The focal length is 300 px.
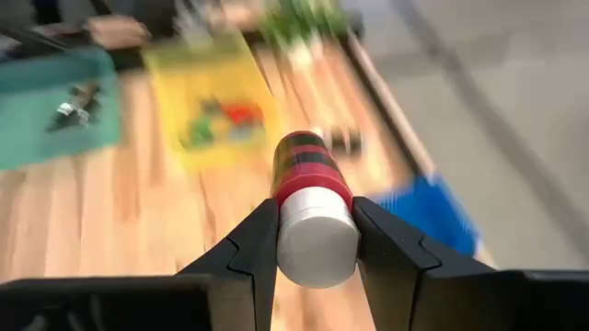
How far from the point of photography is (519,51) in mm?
1976

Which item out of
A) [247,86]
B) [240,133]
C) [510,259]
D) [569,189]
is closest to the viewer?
[240,133]

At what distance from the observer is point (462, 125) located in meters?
1.651

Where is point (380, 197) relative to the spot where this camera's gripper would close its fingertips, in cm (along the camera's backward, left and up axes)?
(-34.5, -12.2, -3.2)

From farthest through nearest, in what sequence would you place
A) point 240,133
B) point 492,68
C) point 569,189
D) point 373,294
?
1. point 492,68
2. point 569,189
3. point 240,133
4. point 373,294

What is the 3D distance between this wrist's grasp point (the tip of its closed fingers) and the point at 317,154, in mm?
36

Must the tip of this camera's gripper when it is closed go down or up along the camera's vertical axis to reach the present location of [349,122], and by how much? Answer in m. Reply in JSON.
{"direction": "up", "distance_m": 0.097}

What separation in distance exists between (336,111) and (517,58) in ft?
6.653

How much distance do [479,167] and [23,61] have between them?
175.6 centimetres

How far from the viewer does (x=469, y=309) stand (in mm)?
50

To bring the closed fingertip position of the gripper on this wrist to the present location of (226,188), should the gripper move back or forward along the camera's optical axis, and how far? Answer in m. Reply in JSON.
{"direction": "forward", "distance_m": 0.388}

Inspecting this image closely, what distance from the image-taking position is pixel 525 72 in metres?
1.882

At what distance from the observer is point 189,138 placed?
0.539 meters

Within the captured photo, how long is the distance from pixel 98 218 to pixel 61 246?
6.0cm

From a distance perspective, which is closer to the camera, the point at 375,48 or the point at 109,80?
the point at 109,80

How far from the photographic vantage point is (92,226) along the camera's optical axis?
45.6cm

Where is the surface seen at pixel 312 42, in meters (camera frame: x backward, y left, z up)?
(-0.567, -0.038, 0.229)

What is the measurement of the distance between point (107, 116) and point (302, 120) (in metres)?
0.364

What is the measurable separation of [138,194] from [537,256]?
63.81 inches

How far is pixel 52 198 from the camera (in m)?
0.477

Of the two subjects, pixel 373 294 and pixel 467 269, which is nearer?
pixel 467 269

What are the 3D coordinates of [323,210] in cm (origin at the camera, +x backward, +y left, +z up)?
(-9.3, -1.0, -1.4)

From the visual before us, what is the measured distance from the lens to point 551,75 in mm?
1876

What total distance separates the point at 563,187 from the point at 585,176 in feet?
0.515

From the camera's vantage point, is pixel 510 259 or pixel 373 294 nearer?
pixel 373 294

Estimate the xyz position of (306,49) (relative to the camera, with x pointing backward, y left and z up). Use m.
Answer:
(-0.597, -0.028, 0.228)

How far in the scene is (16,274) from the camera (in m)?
0.418
